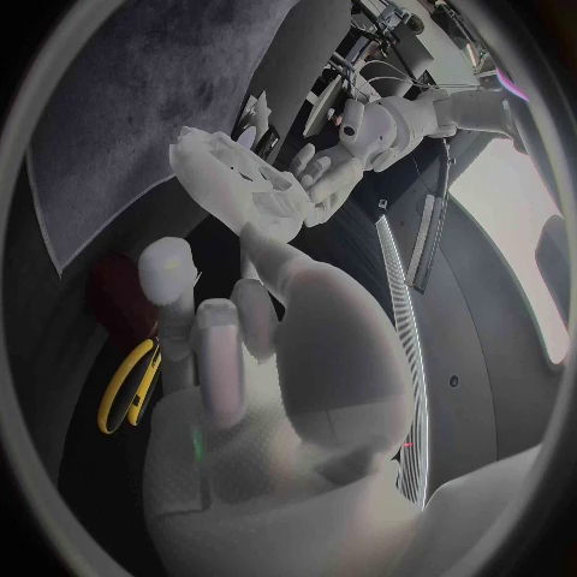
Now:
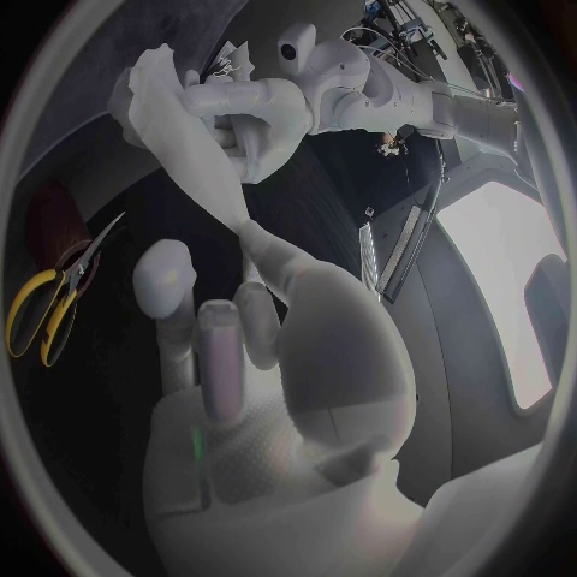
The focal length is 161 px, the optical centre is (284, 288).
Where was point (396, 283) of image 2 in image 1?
[423, 272]
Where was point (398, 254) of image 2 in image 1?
[421, 245]
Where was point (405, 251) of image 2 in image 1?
[427, 241]
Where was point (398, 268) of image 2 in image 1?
[423, 258]
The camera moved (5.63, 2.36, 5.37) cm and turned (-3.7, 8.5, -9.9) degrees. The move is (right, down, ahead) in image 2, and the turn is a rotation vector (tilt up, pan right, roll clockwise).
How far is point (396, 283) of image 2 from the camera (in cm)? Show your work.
Match in image 1: (423, 272)
Lens distortion: too large to triangulate
Depth by eye ≈ 57.9 cm
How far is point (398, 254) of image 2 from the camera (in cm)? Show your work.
Match in image 1: (421, 245)
Lens distortion: too large to triangulate
Depth by eye ≈ 59.5 cm
